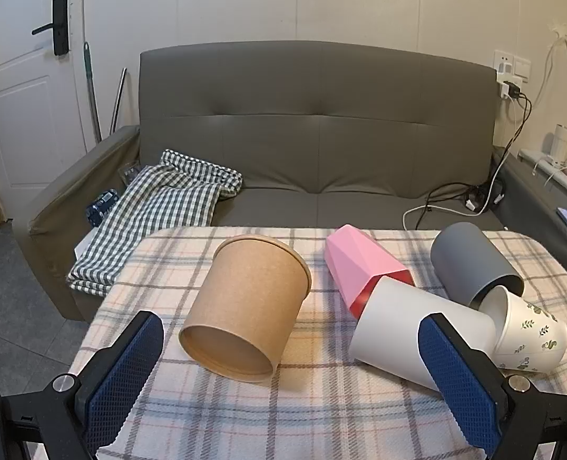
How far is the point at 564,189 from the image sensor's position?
0.749 metres

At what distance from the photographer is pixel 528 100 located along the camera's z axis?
80.5cm

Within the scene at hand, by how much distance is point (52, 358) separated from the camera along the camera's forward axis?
74.6cm

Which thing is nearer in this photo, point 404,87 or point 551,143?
point 404,87

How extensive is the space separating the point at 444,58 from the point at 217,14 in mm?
722

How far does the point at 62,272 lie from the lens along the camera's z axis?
2.177 ft

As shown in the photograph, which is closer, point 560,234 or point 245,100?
point 560,234

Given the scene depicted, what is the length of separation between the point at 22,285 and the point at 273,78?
4.047 ft

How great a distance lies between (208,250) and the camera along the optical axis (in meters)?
0.377

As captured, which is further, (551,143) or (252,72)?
(551,143)

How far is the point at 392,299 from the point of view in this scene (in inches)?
8.65

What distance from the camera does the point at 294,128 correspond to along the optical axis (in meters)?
0.907

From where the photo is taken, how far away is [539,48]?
76.7 cm

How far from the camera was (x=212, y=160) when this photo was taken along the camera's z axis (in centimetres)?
96.2

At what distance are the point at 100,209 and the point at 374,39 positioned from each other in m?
0.949

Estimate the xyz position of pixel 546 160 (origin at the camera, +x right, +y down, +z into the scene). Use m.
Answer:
(0.964, -0.252, 0.879)

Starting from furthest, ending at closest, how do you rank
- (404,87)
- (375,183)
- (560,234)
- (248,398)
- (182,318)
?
(375,183)
(404,87)
(560,234)
(182,318)
(248,398)

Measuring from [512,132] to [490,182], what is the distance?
0.283 m

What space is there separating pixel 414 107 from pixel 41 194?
3.454 ft

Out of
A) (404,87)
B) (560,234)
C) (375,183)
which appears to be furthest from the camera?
(375,183)

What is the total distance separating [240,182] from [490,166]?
809 millimetres

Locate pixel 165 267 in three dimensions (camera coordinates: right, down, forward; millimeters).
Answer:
(-133, 43, 348)

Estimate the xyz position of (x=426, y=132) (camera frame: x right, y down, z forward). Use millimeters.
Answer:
(425, -289, 871)
